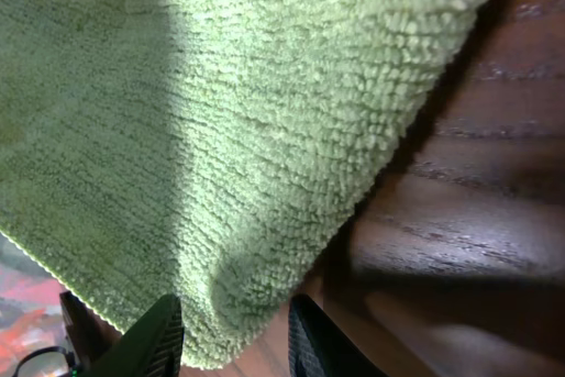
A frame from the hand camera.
shift to point the jaws at the cloth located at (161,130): 0.023 m left / 0.041 m up
the cloth axial distance ahead of gripper: 0.040 m
